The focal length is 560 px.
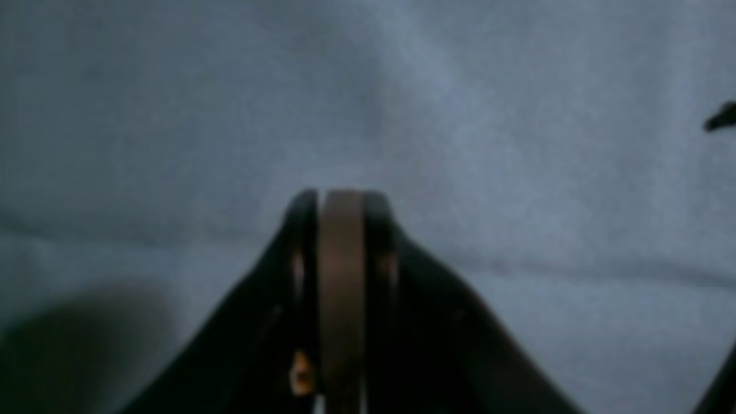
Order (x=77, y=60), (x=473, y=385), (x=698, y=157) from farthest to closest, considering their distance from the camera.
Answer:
1. (x=698, y=157)
2. (x=77, y=60)
3. (x=473, y=385)

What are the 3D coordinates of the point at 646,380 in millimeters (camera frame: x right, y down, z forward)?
(103, 65, 205)

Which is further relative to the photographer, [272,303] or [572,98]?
[572,98]

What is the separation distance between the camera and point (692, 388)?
208 mm

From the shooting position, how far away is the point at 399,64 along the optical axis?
0.188m

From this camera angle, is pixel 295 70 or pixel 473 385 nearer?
pixel 473 385

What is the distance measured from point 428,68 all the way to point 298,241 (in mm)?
112

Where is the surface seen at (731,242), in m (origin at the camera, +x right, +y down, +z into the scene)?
(0.135, 0.014, 0.212)

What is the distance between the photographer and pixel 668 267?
0.679ft

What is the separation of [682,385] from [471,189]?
0.111m

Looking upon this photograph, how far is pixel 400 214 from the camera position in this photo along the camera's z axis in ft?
0.614

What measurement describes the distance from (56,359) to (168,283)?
0.131 ft

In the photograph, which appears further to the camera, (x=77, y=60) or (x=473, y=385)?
(x=77, y=60)

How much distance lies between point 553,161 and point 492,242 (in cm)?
3.5

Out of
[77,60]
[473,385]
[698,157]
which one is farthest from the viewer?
[698,157]

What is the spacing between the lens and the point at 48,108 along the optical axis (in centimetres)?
16.6

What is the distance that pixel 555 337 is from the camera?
19.8cm

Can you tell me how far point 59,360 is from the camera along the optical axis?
16.4cm

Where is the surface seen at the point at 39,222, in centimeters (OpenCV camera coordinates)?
(-9.8, 0.5, 16.4)

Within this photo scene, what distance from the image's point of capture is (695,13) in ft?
0.688

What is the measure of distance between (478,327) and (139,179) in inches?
5.03

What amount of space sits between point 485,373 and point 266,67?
13.6 cm

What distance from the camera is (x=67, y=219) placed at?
0.166 meters
